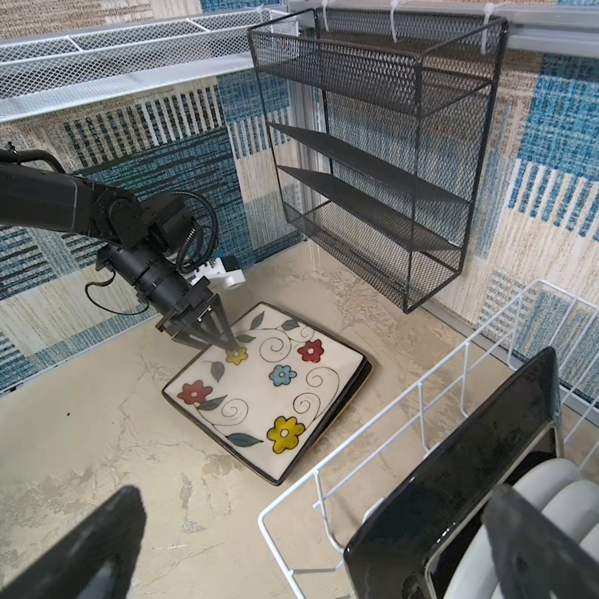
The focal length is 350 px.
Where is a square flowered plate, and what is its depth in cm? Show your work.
Location: (264, 397)
Edges: (218, 441), (313, 325)
Size in pixels = √((313 − 218)² + (441 − 325)²) = 150 px
Actual size ≈ 22.3 cm
Distance = focal length × actual size / size in pixels = 350 × 22.3 / 150 = 52.0 cm
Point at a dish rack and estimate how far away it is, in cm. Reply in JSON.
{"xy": [365, 155], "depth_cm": 57.3}
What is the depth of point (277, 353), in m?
0.560
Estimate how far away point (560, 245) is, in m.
0.446
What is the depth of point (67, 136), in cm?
52.6
